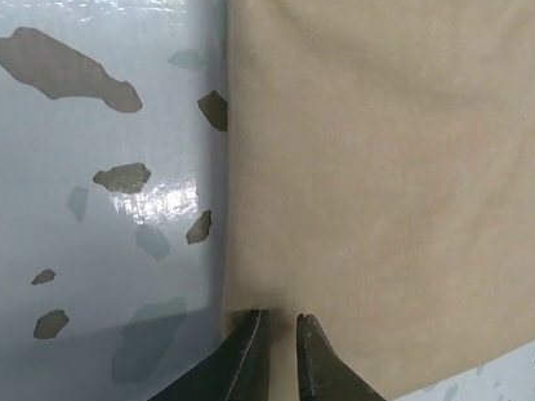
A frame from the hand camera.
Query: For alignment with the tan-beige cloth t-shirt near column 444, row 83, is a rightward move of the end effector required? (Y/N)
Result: Y.
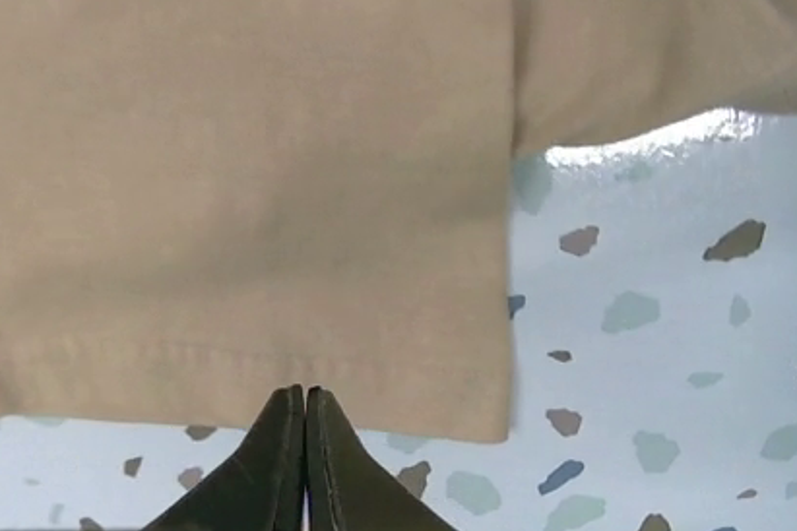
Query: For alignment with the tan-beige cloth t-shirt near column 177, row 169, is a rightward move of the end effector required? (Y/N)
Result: N.
